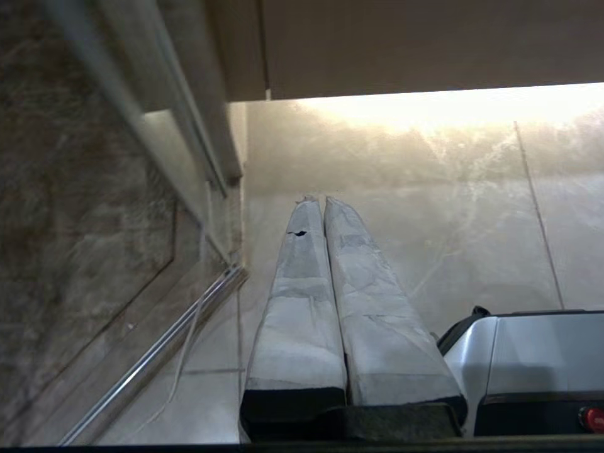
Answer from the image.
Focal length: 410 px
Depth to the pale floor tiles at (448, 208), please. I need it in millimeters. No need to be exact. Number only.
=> 819
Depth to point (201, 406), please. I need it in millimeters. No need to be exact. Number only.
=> 665
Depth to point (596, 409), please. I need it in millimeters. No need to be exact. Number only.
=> 471
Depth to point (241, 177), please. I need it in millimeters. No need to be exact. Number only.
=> 788
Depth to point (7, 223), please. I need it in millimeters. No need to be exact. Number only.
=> 743
